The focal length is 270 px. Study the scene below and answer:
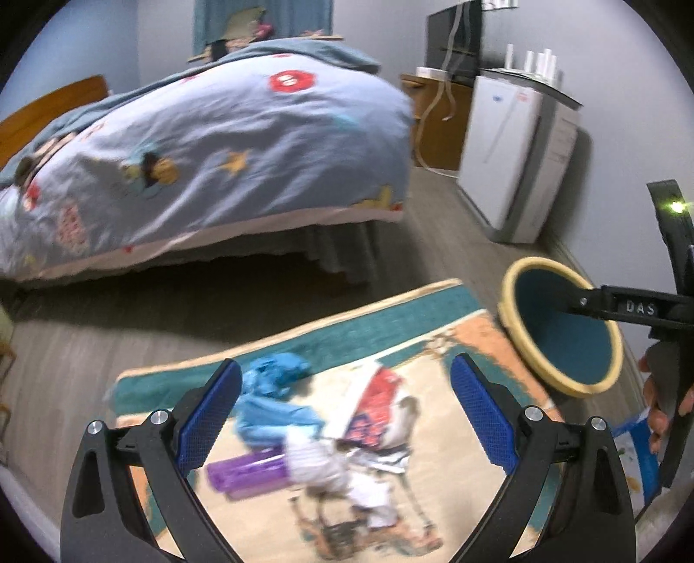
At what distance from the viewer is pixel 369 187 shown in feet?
1.209

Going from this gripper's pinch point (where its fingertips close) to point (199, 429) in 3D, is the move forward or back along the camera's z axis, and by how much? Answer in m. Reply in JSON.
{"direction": "back", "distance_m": 0.063}

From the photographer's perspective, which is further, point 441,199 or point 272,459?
point 441,199

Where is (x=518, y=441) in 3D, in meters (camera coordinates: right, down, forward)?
(0.050, 0.046, 0.057)

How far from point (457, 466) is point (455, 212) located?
3.177 ft

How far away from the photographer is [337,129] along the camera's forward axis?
1.091ft

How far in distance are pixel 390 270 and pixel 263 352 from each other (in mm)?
510

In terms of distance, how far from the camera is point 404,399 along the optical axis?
0.746ft

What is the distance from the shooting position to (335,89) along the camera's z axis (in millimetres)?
332

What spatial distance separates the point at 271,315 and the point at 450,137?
1.212m

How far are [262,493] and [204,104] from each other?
0.565m

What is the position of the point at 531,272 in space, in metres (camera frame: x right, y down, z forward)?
(0.322, -0.024, 0.386)

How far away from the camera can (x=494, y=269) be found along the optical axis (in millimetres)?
763

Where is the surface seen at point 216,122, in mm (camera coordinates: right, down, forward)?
(-218, -273, 345)

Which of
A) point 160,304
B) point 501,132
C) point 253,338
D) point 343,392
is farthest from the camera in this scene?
point 501,132

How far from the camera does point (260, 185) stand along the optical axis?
0.378 metres

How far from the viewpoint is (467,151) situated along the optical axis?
0.929 metres

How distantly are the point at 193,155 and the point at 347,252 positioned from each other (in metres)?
0.353

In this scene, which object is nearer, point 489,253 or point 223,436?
point 223,436

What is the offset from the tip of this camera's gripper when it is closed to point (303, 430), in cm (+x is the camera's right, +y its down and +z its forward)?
(-3.9, 9.4, 8.1)

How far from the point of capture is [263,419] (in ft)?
0.710

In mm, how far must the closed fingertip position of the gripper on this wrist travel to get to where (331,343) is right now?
182

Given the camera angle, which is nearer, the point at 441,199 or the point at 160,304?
the point at 160,304

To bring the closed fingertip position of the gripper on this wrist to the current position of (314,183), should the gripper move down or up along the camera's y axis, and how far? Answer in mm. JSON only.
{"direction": "up", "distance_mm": 185}

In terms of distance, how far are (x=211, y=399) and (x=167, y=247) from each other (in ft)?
1.560

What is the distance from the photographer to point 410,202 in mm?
1016

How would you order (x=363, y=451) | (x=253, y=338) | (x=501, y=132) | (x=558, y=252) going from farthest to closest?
(x=558, y=252) → (x=501, y=132) → (x=253, y=338) → (x=363, y=451)
